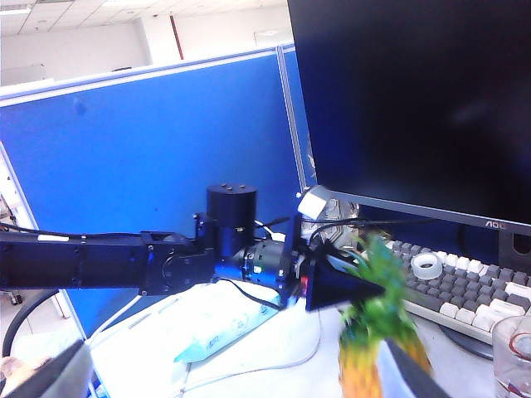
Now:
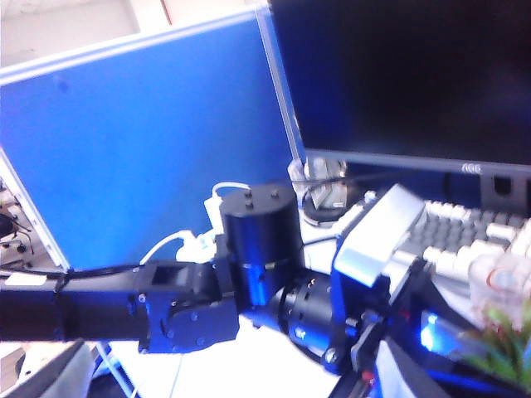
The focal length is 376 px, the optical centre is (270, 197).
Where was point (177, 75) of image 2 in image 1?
[196, 106]
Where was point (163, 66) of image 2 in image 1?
[183, 96]
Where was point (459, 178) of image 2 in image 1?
[475, 231]
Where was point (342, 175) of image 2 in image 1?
[354, 217]
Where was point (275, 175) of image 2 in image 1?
[282, 213]
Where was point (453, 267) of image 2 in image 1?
[472, 324]
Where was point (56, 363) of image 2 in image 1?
on the gripper
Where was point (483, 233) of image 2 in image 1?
[502, 291]
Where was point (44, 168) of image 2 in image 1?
[52, 189]
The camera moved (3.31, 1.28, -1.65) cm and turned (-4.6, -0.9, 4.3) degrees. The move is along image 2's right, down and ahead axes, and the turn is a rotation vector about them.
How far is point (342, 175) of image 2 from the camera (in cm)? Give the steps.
Match in image 1: (354, 217)
Lens distortion: small
With the camera's turn undone = (354, 217) rotated by (4.6, 0.9, -4.3) degrees = (360, 180)
Parallax in x = 360 - 342 = 18 px
Pixels from centre = 360 - 270 = 90 px
Depth = (focal length * move right - pixels from centre * move ahead) / parallax = (376 * 3.31 - 90 * (-1.65)) / 18 = (1244.56 - (-148.5)) / 18 = 1393.06 / 18 = 77.4 cm
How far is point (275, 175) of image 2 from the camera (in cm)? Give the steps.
Match in image 1: (282, 213)
Lens distortion: small
With the camera's turn undone = (282, 213) rotated by (4.6, 0.9, -4.3) degrees = (288, 182)
Parallax in x = 288 - 275 = 13 px
Pixels from centre = 288 - 270 = 18 px
Depth = (focal length * move right - pixels from centre * move ahead) / parallax = (376 * 3.31 - 18 * (-1.65)) / 13 = (1244.56 - (-29.7)) / 13 = 1274.26 / 13 = 98.0 cm
